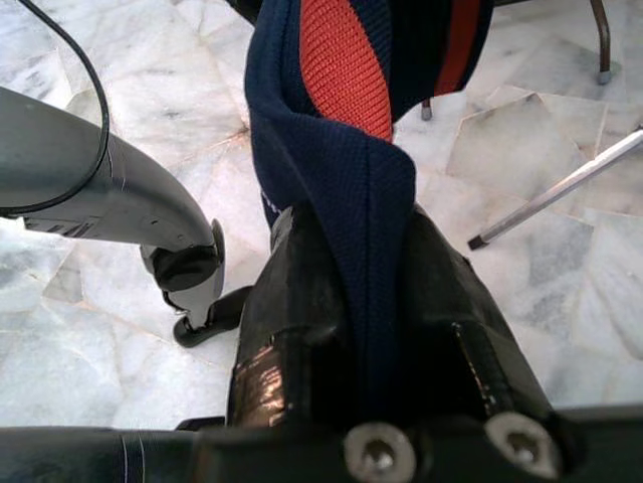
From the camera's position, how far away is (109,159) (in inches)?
13.01

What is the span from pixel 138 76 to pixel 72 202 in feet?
3.290

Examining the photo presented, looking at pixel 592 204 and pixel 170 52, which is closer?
pixel 592 204

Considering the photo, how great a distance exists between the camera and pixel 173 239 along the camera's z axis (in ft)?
1.454

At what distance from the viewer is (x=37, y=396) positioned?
2.657 feet

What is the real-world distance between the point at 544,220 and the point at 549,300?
0.179 metres

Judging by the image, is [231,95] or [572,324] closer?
[572,324]

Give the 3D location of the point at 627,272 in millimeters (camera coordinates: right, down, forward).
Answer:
(631, 74, 821)

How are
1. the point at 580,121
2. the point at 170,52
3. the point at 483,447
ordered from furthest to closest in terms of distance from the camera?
the point at 170,52
the point at 580,121
the point at 483,447

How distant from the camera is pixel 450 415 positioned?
2.76 inches

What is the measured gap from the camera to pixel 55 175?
29.6 cm

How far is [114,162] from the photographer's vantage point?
1.102ft

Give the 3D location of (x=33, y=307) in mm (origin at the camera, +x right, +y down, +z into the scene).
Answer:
(-638, 158, 890)

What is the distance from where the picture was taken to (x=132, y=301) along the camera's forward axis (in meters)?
0.873

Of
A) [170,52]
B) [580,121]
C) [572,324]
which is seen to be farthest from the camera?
[170,52]

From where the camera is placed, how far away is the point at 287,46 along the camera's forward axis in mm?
78

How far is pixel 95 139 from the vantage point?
326 mm

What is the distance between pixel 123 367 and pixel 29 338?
23.3 cm

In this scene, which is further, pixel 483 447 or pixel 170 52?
pixel 170 52

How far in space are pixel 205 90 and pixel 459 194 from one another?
2.411ft

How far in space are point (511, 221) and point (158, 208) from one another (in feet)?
2.212

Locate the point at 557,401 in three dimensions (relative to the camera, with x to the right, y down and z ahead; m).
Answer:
(0.434, 0.304, 0.732)

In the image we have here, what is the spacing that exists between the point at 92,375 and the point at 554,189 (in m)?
0.970
